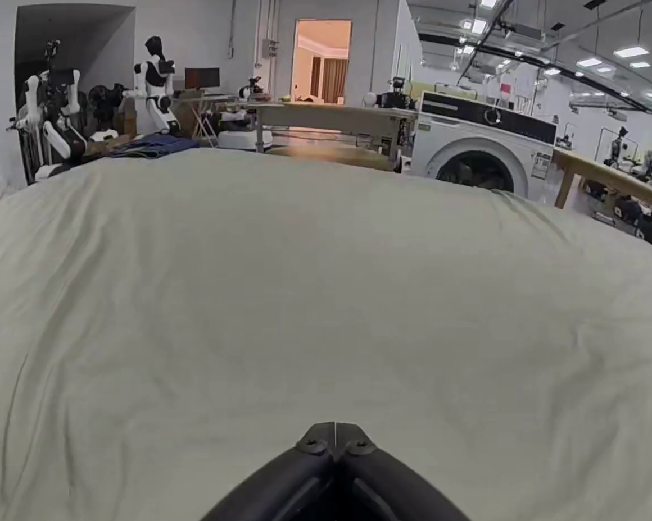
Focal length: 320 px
The distance from the camera to the point at <154, 405> comes out to 19.4 cm.
Between the point at <598, 273> and the point at <393, 129>, the one lying at greater depth is the point at <393, 129>.
The difference in camera distance, the point at <536, 58> minus the point at <218, 307>, is 534.0 cm.
